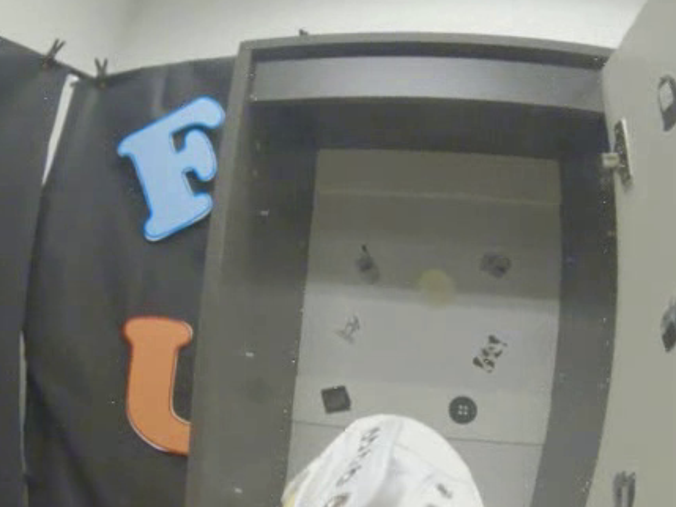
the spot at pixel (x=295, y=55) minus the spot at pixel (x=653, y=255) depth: 19 centimetres.
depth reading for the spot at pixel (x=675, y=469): 22 centimetres.
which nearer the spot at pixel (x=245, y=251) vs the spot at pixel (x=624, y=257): The spot at pixel (x=624, y=257).
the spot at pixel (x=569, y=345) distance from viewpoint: 55 centimetres.
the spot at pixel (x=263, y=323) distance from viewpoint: 54 centimetres.
